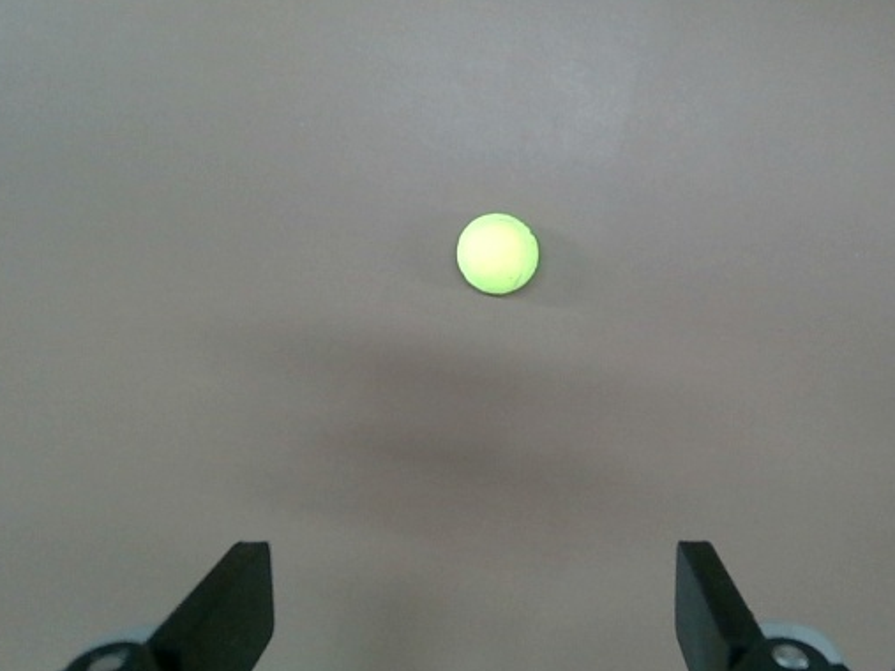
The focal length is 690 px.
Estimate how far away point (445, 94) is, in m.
0.57
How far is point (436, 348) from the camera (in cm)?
60.2
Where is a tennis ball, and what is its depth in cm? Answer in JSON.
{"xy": [496, 255], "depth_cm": 55.2}
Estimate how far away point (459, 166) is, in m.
0.58
